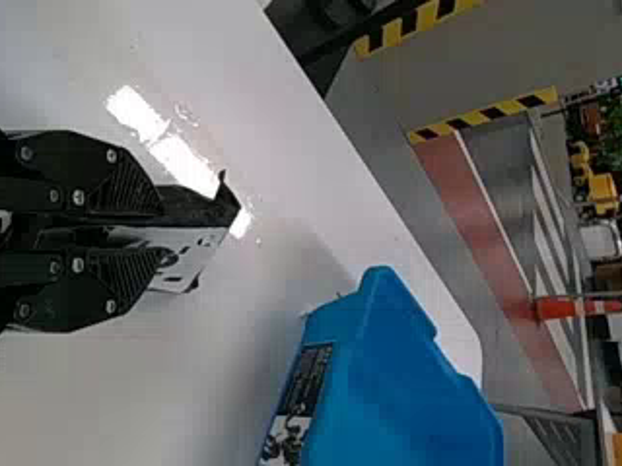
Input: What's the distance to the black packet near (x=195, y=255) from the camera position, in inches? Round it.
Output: Its depth is about 9 inches.
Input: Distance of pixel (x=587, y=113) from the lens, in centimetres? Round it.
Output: I'd estimate 781 centimetres.
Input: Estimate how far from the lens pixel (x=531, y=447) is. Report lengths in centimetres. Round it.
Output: Somewhere near 376 centimetres.
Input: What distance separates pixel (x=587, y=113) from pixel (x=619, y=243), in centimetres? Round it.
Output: ~241 centimetres
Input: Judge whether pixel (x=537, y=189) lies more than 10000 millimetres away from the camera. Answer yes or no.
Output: No
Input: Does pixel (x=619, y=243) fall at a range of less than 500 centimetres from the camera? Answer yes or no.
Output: No
